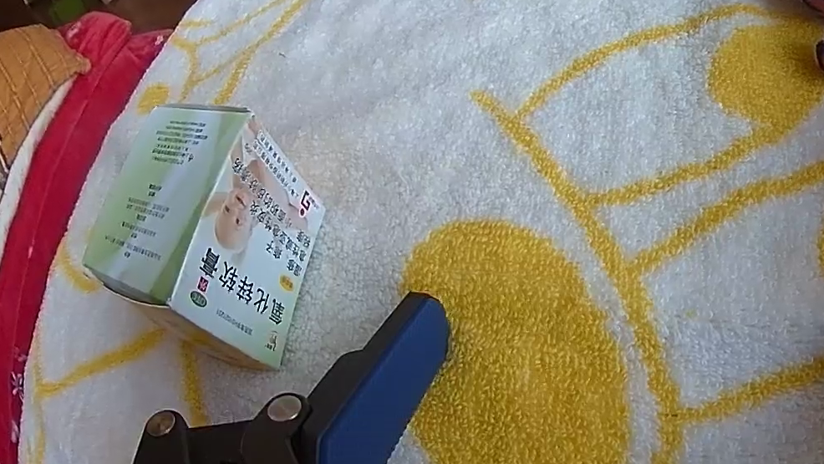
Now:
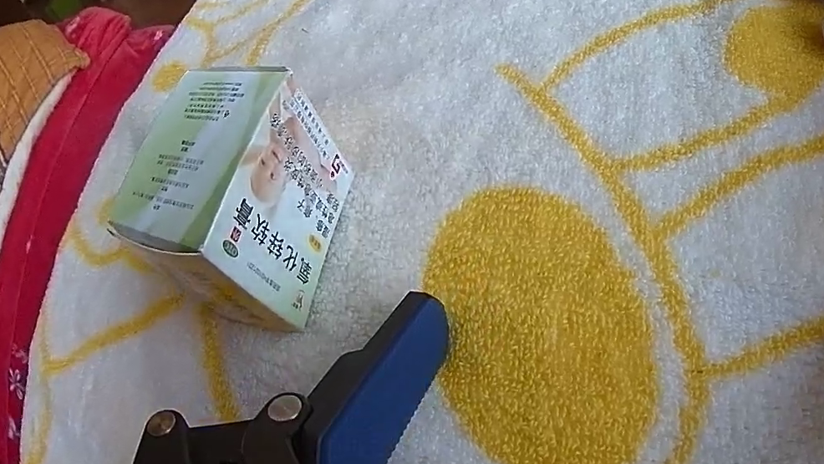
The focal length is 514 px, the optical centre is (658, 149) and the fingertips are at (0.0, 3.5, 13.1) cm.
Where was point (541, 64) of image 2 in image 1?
[517, 91]
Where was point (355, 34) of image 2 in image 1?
[332, 59]
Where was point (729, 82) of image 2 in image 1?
[712, 110]
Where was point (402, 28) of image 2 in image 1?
[378, 52]
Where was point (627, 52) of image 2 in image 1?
[605, 76]
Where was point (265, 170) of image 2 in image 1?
[230, 216]
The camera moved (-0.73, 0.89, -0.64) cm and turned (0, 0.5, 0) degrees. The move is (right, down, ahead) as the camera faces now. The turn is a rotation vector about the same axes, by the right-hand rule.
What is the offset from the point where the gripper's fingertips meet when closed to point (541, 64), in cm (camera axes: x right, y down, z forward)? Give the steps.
In image 1: (517, 91)
Lens distortion: small
Without the rotation = (517, 91) rotated by (0, -0.5, 0) degrees = (512, 91)
Shift in x = 512 - 541 = -29 px
Pixels from centre = 512 - 658 = -146 px
Depth = (focal length · move right - pixels from centre · move ahead) / shift = (514 · (-0.73) - (-146) · (-0.64)) / (-29) = (-375.22 - 93.44) / (-29) = -468.66 / (-29) = 16.2 cm
Right of the camera = (x - centre x) · depth / focal length = (541 - 658) · 16.2 / 514 = -3.7 cm
Down from the camera = (y - centre y) · depth / focal length = (64 - 149) · 16.2 / 514 = -2.7 cm
From the fingertips = (right, down, depth) - fingertips = (-3.7, -2.7, 16.2) - (0.0, 3.5, 13.1) = (-3.7, -6.2, 3.1) cm
Between the fingers? no
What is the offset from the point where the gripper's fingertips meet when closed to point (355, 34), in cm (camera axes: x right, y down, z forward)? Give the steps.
In image 1: (332, 59)
Lens distortion: too large to triangulate
Depth by eye ≈ 16.7 cm
Right of the camera ≈ -11.5 cm
Down from the camera ≈ -4.4 cm
From the fingertips = (right, down, depth) - fingertips = (-11.5, -4.4, 16.7) - (0.0, 3.5, 13.1) = (-11.5, -7.9, 3.6) cm
Between the fingers? no
